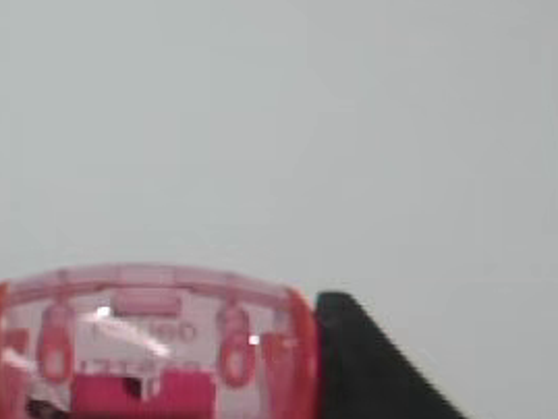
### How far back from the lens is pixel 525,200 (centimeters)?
45.8

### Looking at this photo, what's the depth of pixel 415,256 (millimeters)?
421

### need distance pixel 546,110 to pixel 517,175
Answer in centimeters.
6.5

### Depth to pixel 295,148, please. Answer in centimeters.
47.9

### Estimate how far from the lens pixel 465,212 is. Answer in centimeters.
44.8

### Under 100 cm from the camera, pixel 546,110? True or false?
true

